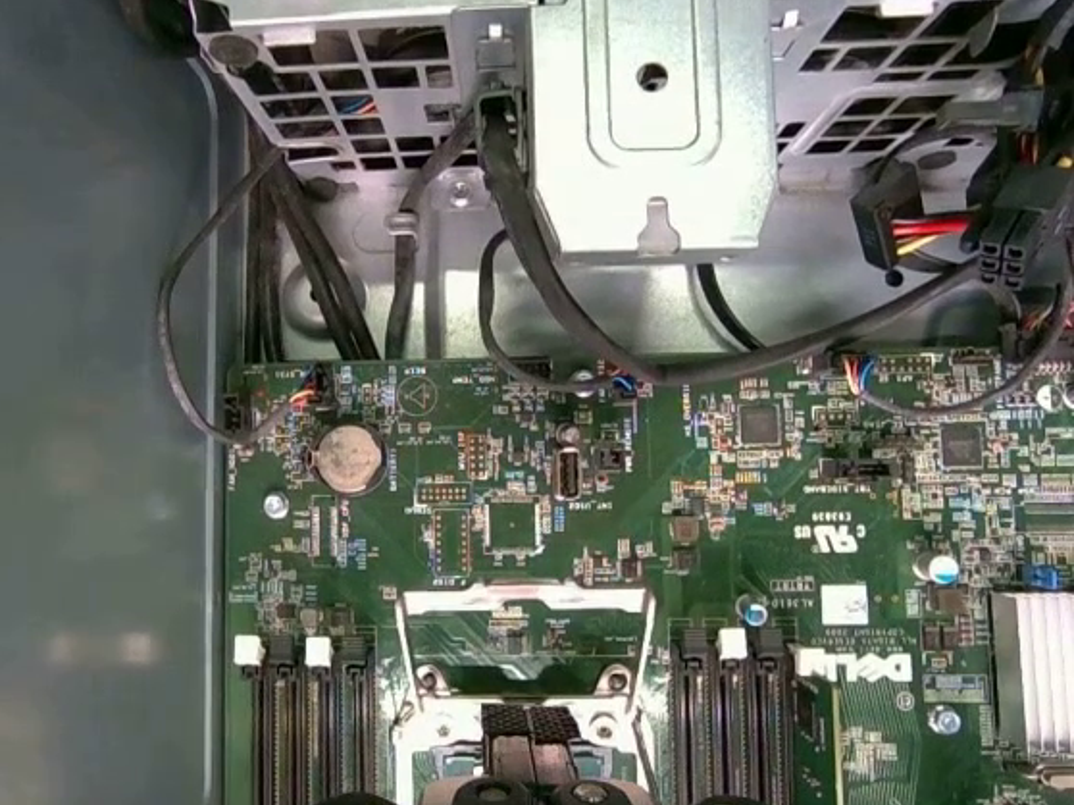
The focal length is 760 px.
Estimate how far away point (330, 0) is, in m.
0.16
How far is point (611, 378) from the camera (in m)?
0.23
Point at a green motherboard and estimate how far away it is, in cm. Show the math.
Pixel: (703, 565)
Endpoints: (226, 608), (990, 608)
Size in the image = 990 − 226 = 764 px
Actual size ≈ 22.6 cm
Depth = focal length × actual size / size in the image = 760 × 22.6 / 764 = 22.5 cm
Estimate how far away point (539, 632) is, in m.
0.23
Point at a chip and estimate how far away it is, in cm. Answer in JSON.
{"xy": [759, 420], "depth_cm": 22.6}
